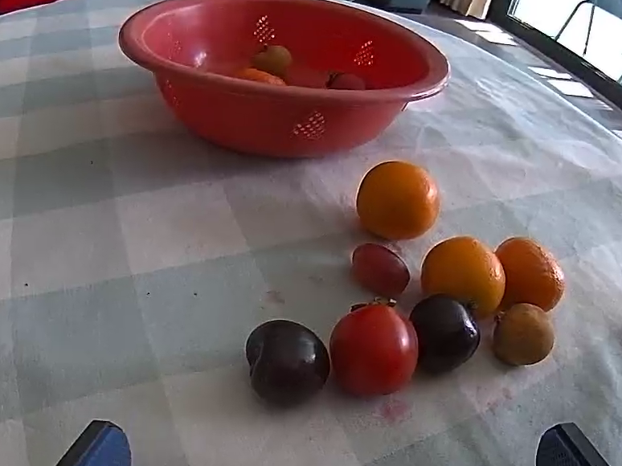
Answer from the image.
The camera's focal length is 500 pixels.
Q: On the horizontal interval spanning the centers of the brownish fruit @ (523, 334) and the small red fruit @ (378, 267), which end, left or right, is the brownish fruit @ (523, 334) at?
A: right
Q: Were the red tomato @ (372, 348) and the brownish fruit @ (523, 334) swapped, would the camera then see the red tomato @ (372, 348) to the right or left of the brownish fruit @ (523, 334)?
A: right
Q: Would the checked cloth @ (26, 270) be on the right or left hand side of a person facing the camera head-on?
A: right
